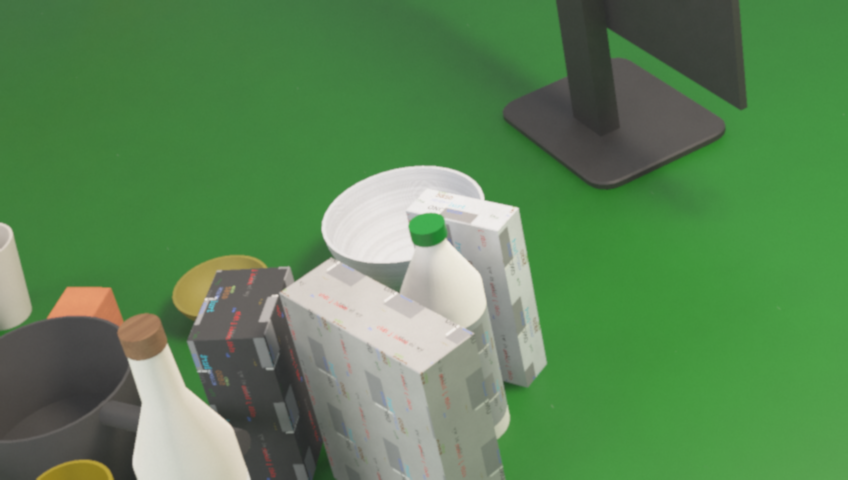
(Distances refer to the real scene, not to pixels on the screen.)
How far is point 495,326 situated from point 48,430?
43.7cm

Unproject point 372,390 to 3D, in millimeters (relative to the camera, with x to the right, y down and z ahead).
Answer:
(-39, 115, 1227)

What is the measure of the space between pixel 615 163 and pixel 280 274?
1.547 feet

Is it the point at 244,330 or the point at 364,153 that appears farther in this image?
the point at 364,153

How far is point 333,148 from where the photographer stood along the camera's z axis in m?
1.82

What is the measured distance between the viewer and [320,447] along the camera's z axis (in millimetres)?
1409

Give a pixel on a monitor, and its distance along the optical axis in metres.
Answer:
(641,102), 1.761 metres

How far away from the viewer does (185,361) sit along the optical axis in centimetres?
155.1

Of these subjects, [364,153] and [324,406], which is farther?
[364,153]

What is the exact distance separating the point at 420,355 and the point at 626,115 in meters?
0.66

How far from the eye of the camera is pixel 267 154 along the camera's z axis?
1.84 meters

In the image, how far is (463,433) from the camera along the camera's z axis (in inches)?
47.54

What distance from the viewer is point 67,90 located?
81.02 inches

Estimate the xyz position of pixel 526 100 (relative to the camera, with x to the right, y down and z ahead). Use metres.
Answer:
(0.116, -0.158, 1.809)

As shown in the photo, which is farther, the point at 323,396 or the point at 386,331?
the point at 323,396

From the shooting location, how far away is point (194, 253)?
1700 millimetres

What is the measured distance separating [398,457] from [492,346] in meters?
0.14

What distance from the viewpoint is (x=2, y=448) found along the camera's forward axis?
4.441 ft
